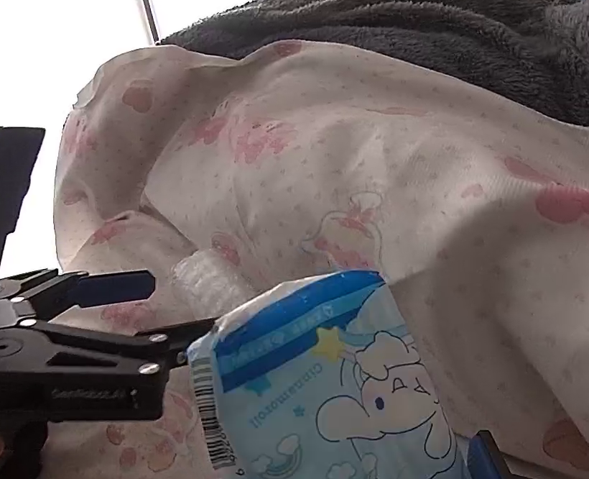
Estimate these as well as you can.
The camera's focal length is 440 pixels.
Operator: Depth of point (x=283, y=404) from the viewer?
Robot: Approx. 9.1 centimeters
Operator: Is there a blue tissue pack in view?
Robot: Yes
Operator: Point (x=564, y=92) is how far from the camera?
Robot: Approx. 19.8 centimeters
